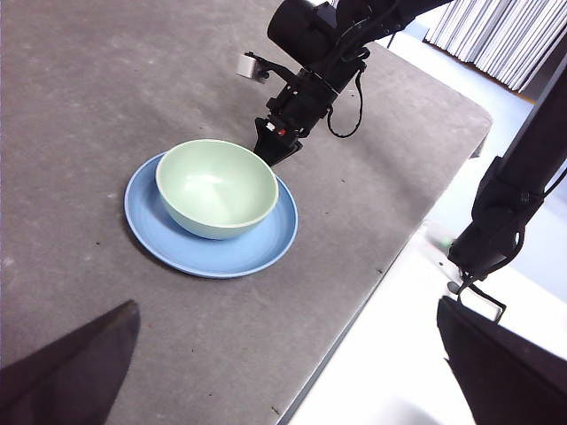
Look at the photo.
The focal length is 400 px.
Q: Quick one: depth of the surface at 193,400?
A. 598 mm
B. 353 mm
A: B. 353 mm
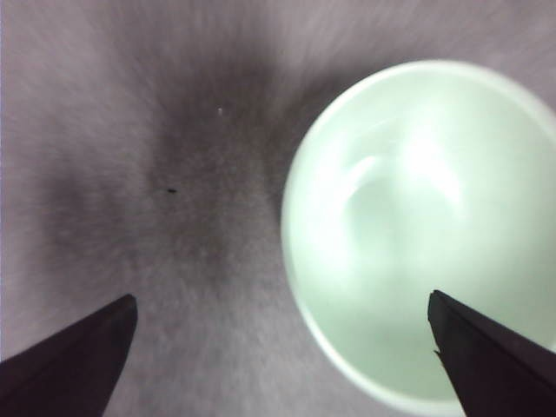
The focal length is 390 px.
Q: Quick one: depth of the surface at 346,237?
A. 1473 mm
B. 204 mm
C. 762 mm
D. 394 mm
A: B. 204 mm
